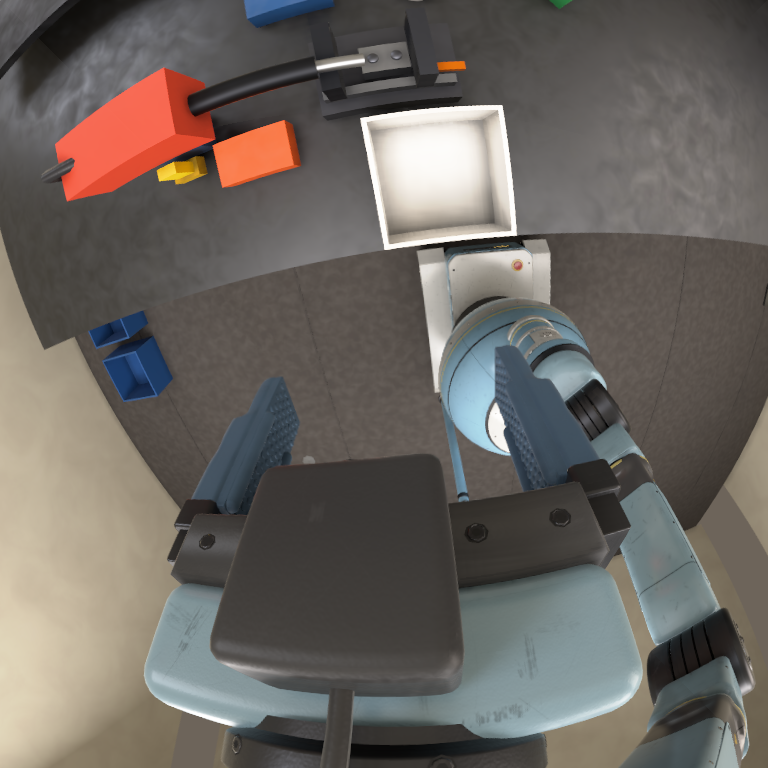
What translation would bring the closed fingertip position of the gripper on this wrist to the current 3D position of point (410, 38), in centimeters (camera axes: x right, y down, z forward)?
(3.2, -46.4, 14.8)

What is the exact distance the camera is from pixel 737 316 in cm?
141.9

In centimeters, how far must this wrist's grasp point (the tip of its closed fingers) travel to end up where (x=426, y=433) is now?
180.3

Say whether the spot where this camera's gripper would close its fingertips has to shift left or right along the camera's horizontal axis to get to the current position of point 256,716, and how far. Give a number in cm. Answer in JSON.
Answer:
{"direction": "left", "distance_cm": 2.4}

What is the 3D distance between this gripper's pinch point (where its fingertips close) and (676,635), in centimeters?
43.2

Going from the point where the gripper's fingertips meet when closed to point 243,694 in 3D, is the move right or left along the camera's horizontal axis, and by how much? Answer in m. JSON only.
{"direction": "left", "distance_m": 0.027}

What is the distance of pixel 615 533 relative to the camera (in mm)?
64

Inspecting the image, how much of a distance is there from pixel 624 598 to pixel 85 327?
4281 mm

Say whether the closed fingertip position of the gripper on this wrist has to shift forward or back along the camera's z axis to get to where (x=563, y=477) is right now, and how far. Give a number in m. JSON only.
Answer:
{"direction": "back", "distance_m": 0.075}

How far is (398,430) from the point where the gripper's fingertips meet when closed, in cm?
177.9

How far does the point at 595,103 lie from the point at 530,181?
223 mm

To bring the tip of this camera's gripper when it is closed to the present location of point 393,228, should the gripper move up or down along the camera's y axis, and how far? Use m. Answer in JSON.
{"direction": "up", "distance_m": 0.266}

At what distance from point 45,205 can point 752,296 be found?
3.347m

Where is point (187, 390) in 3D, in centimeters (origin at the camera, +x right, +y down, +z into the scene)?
(-113.2, 3.7, 180.7)

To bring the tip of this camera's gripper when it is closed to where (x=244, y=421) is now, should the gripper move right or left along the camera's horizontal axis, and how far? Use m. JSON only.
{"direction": "left", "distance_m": 0.057}

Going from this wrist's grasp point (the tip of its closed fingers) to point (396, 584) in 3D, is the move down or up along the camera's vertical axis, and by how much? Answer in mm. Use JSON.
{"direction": "down", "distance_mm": 22}

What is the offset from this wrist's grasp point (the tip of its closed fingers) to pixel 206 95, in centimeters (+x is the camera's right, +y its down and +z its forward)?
(-22.8, -36.7, 14.0)

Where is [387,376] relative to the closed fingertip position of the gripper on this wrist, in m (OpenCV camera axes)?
(0.014, -0.038, 1.573)

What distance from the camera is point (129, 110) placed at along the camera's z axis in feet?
0.855

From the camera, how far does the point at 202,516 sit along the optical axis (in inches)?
3.04
